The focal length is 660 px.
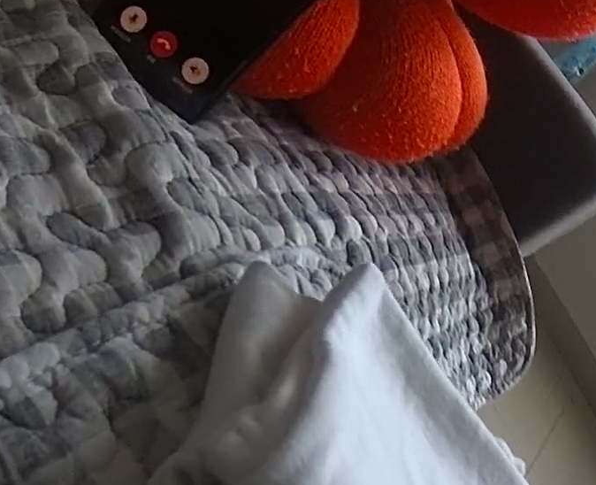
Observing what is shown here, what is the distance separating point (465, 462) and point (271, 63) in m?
0.213

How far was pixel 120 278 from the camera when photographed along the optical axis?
0.211 meters

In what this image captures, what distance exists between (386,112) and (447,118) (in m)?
0.054

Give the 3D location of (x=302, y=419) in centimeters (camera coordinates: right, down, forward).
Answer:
(0.1, 3.8, 14.1)

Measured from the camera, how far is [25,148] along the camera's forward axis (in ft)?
0.719

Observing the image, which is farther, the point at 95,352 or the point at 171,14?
the point at 171,14

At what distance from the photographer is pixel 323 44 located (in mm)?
333

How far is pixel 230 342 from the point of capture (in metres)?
0.186

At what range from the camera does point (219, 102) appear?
31.6cm

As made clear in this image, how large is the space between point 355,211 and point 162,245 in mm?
174

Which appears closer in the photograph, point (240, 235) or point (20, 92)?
point (20, 92)

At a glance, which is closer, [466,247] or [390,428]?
[390,428]

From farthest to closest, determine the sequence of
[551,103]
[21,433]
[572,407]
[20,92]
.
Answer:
[572,407] > [551,103] > [20,92] > [21,433]

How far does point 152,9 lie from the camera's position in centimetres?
29.8

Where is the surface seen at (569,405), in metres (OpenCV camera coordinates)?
(0.794, 0.450, 1.773)

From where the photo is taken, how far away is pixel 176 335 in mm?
196

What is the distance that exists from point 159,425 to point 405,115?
0.260 metres

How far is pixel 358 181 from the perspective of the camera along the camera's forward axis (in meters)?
0.419

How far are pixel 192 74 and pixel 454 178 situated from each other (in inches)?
13.06

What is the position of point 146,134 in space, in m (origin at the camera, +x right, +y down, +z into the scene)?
(-0.058, -0.043, 0.250)

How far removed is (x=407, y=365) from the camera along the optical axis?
215 mm

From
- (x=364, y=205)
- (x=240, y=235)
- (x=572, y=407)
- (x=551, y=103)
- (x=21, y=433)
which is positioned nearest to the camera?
(x=21, y=433)

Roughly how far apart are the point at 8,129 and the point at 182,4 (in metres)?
0.116
